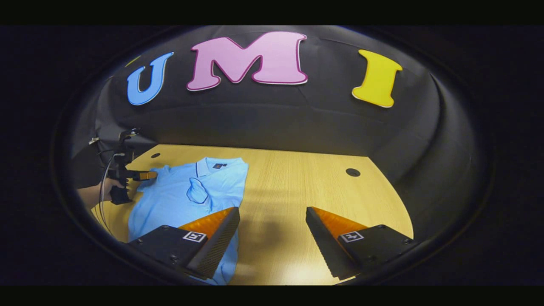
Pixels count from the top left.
In the depth comparison of the point at [303, 246] and the point at [277, 167], the closer one is the point at [303, 246].
The point at [194, 171] has a depth from the camera of 39 cm.
Depth comparison of the point at [366, 176] and the point at [211, 207]: the farther is the point at [366, 176].
distance from the point at [296, 83] to the point at [303, 246] is roughly 47 cm
